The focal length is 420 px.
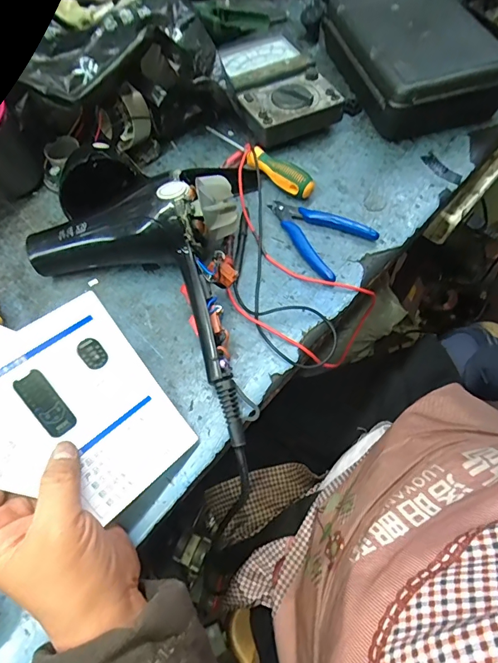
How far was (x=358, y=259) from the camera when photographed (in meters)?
0.441

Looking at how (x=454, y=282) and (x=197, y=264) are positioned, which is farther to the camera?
(x=454, y=282)

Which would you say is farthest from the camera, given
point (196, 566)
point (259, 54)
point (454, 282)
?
point (454, 282)

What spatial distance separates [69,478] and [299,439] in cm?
32.9

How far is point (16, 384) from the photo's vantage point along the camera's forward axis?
294mm

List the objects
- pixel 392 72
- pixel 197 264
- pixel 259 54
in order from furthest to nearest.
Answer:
1. pixel 259 54
2. pixel 392 72
3. pixel 197 264

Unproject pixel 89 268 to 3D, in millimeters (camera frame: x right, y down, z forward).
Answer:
(-168, -67, 443)

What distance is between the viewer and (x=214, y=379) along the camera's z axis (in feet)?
1.189

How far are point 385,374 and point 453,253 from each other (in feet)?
2.678

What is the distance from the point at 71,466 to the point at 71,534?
46 millimetres

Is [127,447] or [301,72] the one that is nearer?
[127,447]

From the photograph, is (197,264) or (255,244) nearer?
(197,264)

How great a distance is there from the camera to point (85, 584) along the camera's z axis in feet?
0.840

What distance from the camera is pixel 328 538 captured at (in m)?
0.355

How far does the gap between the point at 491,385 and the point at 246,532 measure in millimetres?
376

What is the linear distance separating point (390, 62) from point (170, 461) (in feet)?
1.665

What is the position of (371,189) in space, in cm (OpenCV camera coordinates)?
(14.1, -16.4, 48.7)

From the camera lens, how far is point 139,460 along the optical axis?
0.329 meters

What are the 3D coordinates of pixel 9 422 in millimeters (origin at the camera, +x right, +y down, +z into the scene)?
(-166, 63, 289)

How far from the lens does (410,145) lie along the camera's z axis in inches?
20.42

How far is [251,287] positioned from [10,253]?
27.3 centimetres

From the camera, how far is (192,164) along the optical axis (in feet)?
1.696

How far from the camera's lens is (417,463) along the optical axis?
1.121 ft
